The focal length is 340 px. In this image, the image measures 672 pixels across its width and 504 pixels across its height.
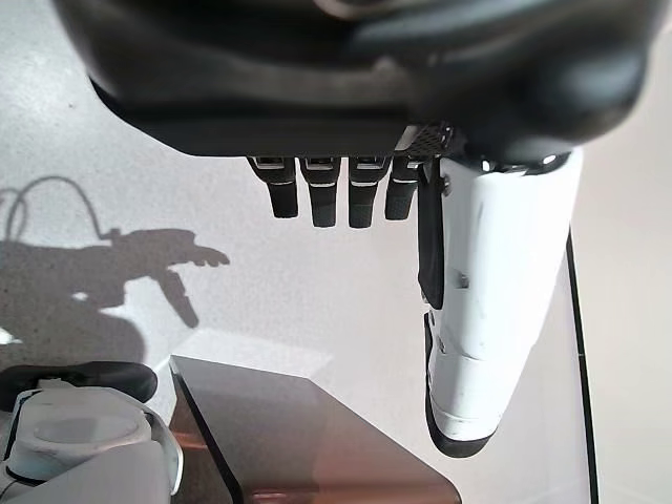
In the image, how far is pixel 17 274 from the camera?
0.375 meters

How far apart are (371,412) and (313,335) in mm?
178

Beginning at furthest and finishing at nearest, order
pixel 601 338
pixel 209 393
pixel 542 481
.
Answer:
pixel 601 338, pixel 542 481, pixel 209 393

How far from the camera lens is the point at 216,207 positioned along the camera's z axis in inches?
19.91

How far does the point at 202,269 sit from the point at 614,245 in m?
1.361

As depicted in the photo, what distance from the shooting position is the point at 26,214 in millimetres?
385

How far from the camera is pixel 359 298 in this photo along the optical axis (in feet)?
2.055

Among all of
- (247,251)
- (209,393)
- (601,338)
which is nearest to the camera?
(209,393)

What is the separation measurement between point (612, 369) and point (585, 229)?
1.638 ft

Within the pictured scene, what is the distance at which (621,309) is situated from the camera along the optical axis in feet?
3.764

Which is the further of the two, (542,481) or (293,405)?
(542,481)

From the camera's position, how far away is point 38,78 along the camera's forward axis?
1.345 feet

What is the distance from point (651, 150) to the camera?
1163 mm

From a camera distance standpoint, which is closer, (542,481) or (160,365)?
(160,365)

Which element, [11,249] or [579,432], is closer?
[11,249]

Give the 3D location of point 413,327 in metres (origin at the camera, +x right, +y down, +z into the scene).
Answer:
(0.138, 0.165, 0.692)

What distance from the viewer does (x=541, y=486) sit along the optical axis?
84.7 centimetres

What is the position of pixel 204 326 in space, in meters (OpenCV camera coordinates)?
(-0.196, 0.111, 0.473)

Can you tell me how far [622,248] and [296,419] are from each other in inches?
51.57

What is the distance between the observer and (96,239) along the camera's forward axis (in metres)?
0.420

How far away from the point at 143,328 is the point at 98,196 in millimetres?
176

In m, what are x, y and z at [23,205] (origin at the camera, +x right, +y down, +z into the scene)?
(-0.365, -0.047, 0.384)

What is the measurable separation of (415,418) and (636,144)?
1.259m
